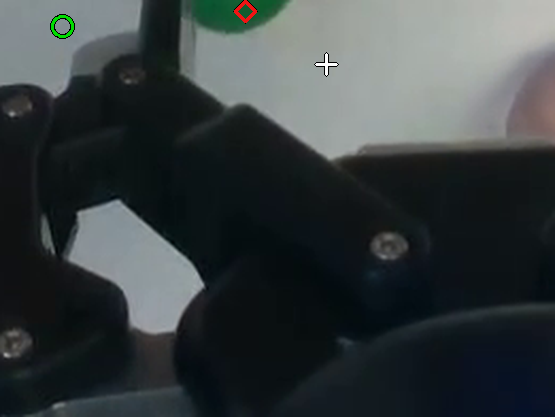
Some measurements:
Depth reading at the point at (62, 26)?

~43.5 centimetres.

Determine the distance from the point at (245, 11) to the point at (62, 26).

~8.1 centimetres.

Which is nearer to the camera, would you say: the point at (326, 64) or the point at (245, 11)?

The point at (245, 11).

